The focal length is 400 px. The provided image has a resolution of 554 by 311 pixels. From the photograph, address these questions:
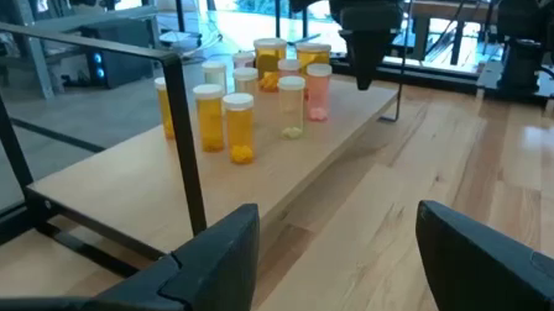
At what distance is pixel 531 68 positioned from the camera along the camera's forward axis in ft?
2.030

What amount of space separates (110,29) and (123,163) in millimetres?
3342

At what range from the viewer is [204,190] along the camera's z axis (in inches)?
13.28

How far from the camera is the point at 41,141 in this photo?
8.370ft

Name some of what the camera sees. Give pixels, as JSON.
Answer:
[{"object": "sorted bottles", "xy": [254, 91]}]

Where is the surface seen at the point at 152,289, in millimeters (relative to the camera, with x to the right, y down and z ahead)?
(-19, 20, 62)

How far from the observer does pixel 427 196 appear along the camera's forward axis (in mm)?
401

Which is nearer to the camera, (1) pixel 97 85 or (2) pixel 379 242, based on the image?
(2) pixel 379 242

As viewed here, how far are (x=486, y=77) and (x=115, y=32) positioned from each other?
3295 millimetres

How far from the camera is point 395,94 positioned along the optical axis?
0.548 metres

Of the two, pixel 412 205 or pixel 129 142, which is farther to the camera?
pixel 129 142

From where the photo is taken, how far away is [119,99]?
10.511 ft

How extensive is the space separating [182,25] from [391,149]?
11.984 ft

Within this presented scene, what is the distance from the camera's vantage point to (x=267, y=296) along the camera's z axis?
29.4cm

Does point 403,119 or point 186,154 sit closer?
point 186,154

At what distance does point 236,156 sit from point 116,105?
117.19 inches

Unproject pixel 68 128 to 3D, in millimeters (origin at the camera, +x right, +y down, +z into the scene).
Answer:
(-1376, -176, 2721)

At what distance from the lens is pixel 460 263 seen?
0.081 m
